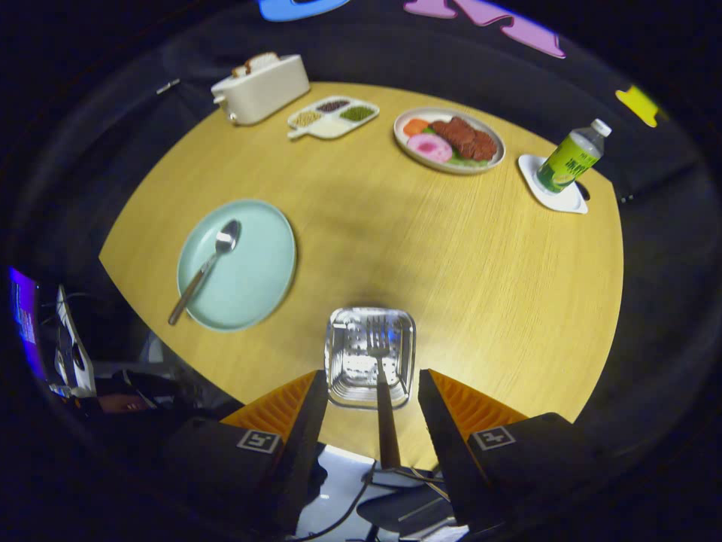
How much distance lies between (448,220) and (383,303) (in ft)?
0.537

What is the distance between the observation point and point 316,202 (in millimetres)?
362

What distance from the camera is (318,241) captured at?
34.4 cm

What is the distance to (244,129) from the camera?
1.476 ft

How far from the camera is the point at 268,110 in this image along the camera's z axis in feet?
1.404

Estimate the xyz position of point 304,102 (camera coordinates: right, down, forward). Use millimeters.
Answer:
(-144, -478, 456)

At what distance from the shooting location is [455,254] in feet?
1.030

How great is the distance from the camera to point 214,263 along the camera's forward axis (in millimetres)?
341

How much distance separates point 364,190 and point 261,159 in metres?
0.232

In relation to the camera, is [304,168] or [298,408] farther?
[304,168]

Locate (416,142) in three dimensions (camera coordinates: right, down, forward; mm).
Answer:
(91, -254, 362)

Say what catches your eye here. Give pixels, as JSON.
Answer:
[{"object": "wire holder", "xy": [338, 369]}]

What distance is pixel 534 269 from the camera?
0.291m

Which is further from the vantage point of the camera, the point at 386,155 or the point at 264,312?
the point at 386,155

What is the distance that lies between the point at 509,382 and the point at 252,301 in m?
0.378

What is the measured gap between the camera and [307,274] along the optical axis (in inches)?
13.12

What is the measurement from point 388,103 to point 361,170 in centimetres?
25.7

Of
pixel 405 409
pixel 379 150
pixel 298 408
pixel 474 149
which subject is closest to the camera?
pixel 298 408
